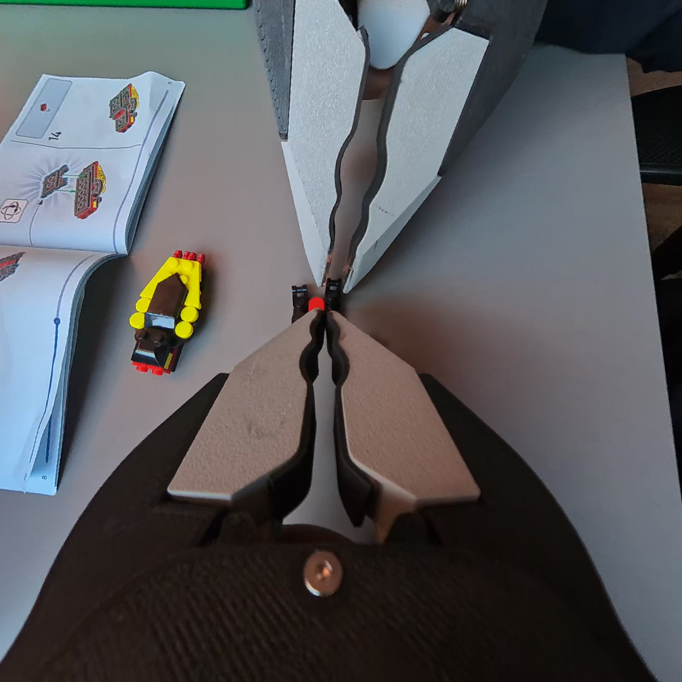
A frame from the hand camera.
[request] So which is further, the point at (596, 489) or the point at (177, 487)?
[reply] point at (596, 489)
[request] Work out how far the point at (184, 486) is from the camera's viewpoint. Use inches. Digits only.
[reply] 2.5
[request] please estimate depth for the point at (123, 269)
Use inches. Digits only.
[reply] 7.0
[request] please estimate depth for the point at (154, 475)
Use inches. Digits only.
[reply] 2.6
[request] How far off is the point at (491, 293) from whoever took this picture, in inches? Digits only.
[reply] 6.9
[request] Measure how far the point at (123, 269) and the point at (177, 487) are from each other. Use inches. Digits only.
[reply] 6.3
[request] What is the distance between the camera and the point at (292, 131), in inches? Digits only.
[reply] 4.8
